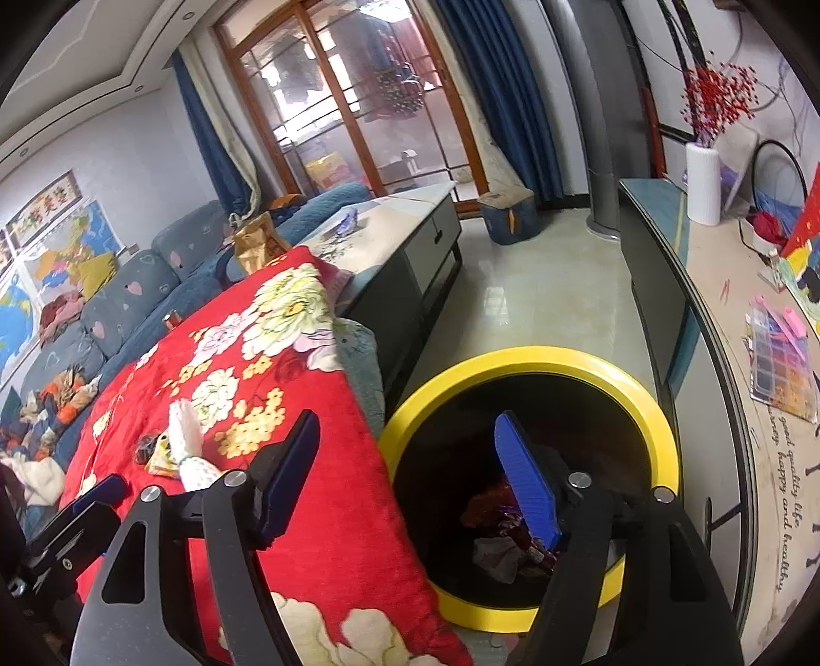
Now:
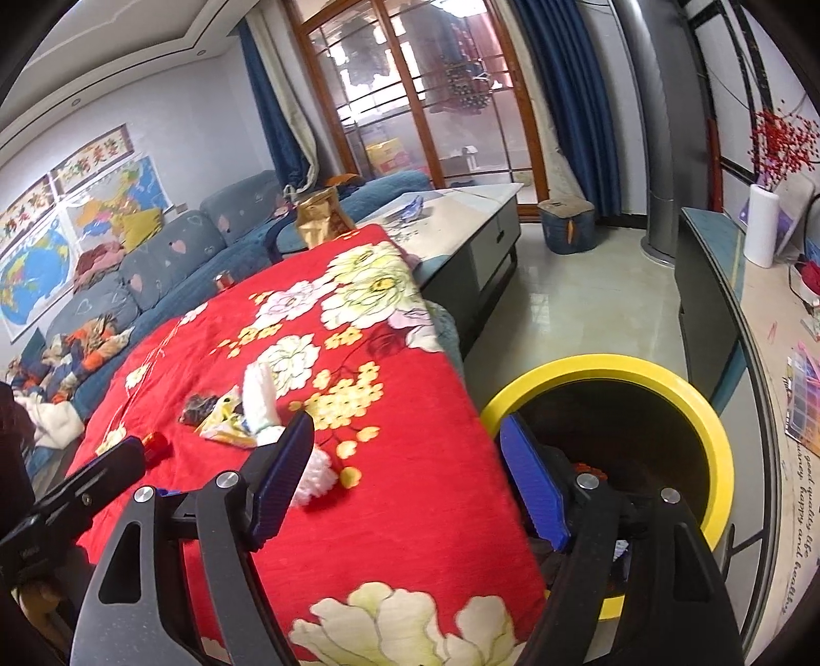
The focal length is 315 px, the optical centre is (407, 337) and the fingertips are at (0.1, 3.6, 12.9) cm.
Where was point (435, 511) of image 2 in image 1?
[319, 526]
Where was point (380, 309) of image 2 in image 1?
[288, 334]
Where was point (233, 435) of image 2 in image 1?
[168, 469]
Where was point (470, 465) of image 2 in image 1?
[353, 482]
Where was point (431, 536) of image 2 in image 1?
[314, 550]
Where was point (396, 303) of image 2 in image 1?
[303, 326]
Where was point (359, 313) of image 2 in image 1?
[271, 341]
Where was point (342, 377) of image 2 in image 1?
[254, 405]
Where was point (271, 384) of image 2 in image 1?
[192, 419]
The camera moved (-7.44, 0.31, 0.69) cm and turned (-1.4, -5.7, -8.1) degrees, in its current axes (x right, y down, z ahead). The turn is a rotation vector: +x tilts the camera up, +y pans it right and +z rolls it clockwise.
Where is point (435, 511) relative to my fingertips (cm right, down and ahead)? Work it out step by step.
In image 1: (319, 526)
Lens distortion: too large to triangulate
Depth ≈ 17.5 cm
Right of the camera ≈ 1.8 cm
Down from the camera ≈ 10.9 cm
From the fingertips = (right, down, depth) - fingertips = (1.8, 10.9, 17.5) - (0.1, 3.6, 12.9) = (1.7, 7.3, 4.6) cm
Between the fingers? no
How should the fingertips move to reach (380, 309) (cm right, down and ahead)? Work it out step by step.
In image 1: (288, 334)
Lens distortion: too large to triangulate
Depth ≈ 37.3 cm
Right of the camera = (x - centre x) · depth / focal length = (380 - 407) · 37.3 / 315 = -3.2 cm
Down from the camera = (y - centre y) · depth / focal length = (309 - 337) · 37.3 / 315 = -3.3 cm
From the fingertips = (right, down, depth) - fingertips = (-3.2, -3.3, 37.3) - (0.1, 3.6, 12.9) = (-3.3, -6.9, 24.4) cm
Between the fingers? no
